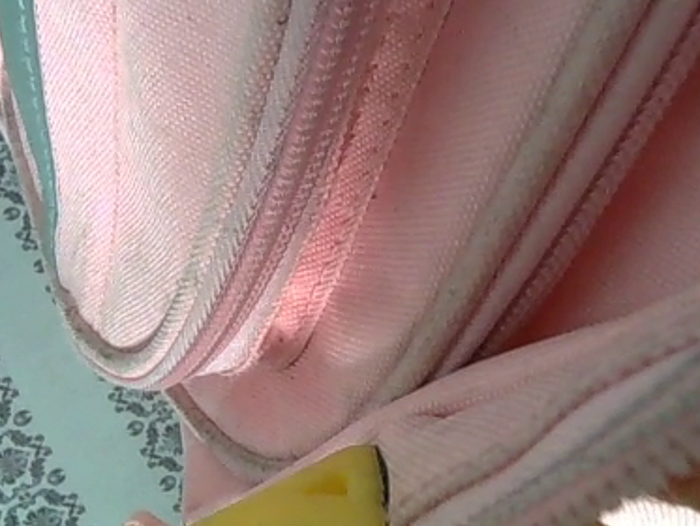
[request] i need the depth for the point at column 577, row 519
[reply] I'd say 0.058 meters.
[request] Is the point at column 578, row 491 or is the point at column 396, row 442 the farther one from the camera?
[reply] The point at column 396, row 442 sits farther back.
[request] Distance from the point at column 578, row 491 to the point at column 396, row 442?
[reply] It comes to 0.032 meters.
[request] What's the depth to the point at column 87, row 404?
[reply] It's roughly 0.710 meters from the lens.
